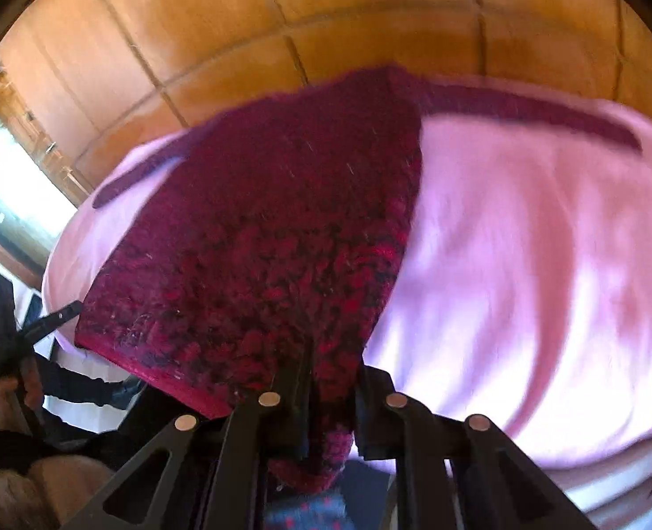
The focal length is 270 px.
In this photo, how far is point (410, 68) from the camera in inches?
17.90

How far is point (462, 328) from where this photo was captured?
16.0 centimetres

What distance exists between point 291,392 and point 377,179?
7.53 inches

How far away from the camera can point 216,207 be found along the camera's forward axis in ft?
0.806

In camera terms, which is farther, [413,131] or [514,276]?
[413,131]

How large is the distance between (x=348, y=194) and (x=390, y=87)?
9.67 inches

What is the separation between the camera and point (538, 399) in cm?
11.9

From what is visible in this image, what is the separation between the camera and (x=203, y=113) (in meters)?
0.637

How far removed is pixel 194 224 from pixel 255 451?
22.5cm

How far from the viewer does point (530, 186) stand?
0.642 feet

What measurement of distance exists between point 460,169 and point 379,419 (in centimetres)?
23.8

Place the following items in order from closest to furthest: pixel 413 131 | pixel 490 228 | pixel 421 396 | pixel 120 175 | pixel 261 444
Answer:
1. pixel 261 444
2. pixel 421 396
3. pixel 490 228
4. pixel 413 131
5. pixel 120 175

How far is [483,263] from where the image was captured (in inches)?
6.99

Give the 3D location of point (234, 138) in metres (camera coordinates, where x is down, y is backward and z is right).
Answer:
(-0.177, -0.335, -0.126)

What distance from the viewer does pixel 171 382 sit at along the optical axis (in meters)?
0.123

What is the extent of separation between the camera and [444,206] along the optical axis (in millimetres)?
212

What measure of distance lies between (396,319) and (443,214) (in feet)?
0.320

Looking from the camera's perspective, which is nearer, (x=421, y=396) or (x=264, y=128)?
(x=421, y=396)

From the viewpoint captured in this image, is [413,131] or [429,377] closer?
[429,377]

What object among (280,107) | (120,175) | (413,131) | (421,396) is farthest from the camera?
(120,175)

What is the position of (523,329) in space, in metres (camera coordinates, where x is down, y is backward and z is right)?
(0.041, -0.145, 0.134)

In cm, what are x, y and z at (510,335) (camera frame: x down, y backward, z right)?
(4.5, -14.7, 12.3)

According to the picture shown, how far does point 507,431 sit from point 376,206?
18.3 cm
